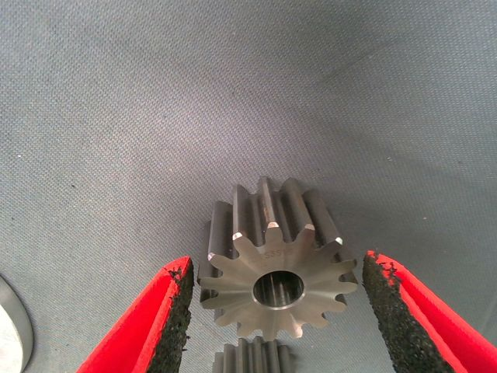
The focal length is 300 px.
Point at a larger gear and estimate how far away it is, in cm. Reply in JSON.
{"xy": [276, 263], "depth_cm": 8.2}
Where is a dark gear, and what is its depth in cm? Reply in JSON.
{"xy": [253, 359], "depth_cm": 13.6}
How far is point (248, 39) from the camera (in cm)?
8.3
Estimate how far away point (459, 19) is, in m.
0.085
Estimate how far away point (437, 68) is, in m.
0.090
